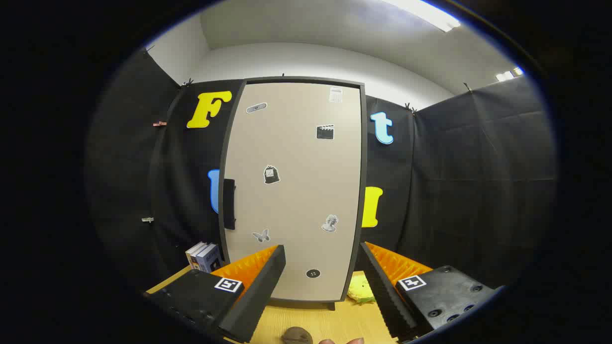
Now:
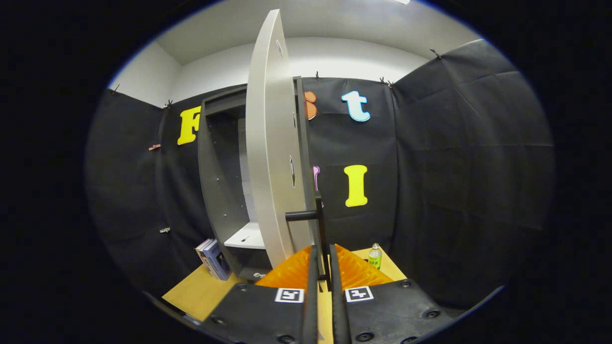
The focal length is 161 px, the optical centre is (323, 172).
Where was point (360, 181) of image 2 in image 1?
[374, 203]
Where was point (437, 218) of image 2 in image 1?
[439, 245]
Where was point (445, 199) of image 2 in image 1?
[450, 227]
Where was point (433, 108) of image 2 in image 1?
[452, 140]
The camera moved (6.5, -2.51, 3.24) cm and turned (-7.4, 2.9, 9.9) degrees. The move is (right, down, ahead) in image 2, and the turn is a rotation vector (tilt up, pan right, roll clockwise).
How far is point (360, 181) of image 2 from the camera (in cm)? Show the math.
In image 1: (374, 203)
Lens distortion: small
Corrected for the turn = (374, 203) rotated by (7.4, -2.9, -9.9) degrees = (367, 173)
Parallax in y = 173 - 181 = -8 px, too small to triangulate
Depth ~ 104.8 cm
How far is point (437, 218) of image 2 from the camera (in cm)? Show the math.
In image 1: (439, 245)
Lens distortion: too large to triangulate
Depth ~ 75.1 cm
